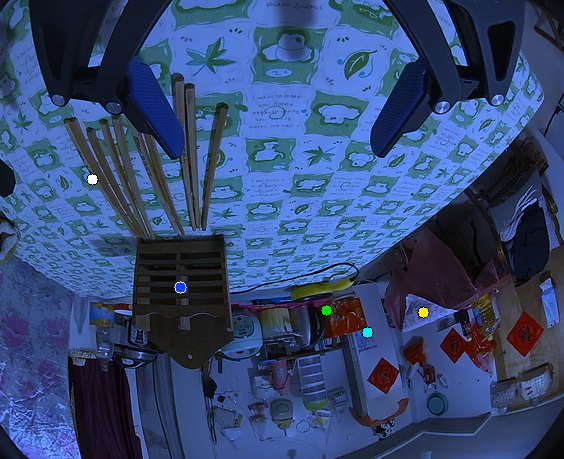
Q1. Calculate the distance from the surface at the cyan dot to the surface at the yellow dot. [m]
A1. About 1.032 meters.

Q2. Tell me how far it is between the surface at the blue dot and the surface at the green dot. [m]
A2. About 1.855 meters.

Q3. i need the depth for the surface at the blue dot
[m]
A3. About 0.290 meters.

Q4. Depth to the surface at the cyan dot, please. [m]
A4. About 2.260 meters.

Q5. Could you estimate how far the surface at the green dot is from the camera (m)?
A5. About 1.942 meters.

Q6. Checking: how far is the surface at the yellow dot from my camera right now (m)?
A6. About 1.385 meters.

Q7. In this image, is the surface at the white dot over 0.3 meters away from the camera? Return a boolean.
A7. False

